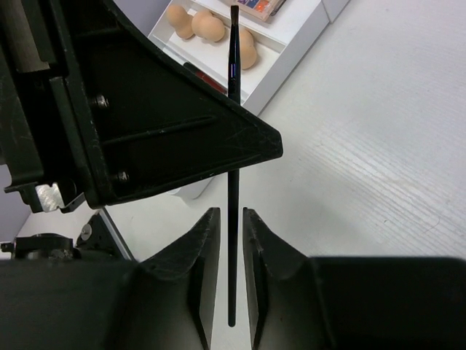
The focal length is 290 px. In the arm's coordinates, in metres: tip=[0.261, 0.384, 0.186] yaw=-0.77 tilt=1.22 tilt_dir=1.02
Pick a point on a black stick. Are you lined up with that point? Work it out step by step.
Black stick: at (234, 58)
Going straight down, the gripper lands at: (230, 214)
Error right in the image ≈ 0.024 m
Error up in the image ≈ 0.063 m
Image right, in the arm's axes = (cos(yaw), sin(yaw)) = (cos(-0.77), sin(-0.77)) = (0.718, -0.696)
Image up, in the arm's axes = (-sin(yaw), cos(yaw)) = (0.696, 0.718)
Move = error right × image right + error up × image up = 0.024 × (0.718, -0.696) + 0.063 × (0.696, 0.718) = (0.061, 0.029) m
New position = tip + move = (0.261, 0.384) + (0.061, 0.029) = (0.322, 0.413) m
Length of the move = √(0.061² + 0.029²) = 0.068 m
Lined up (within 0.02 m)? 0.068 ≥ 0.02, so no
